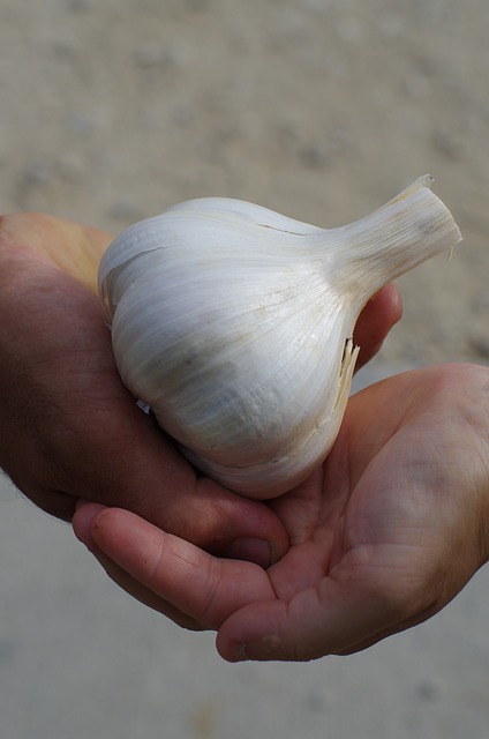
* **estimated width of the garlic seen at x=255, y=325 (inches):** 3.5
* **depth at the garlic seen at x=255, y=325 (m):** 0.440
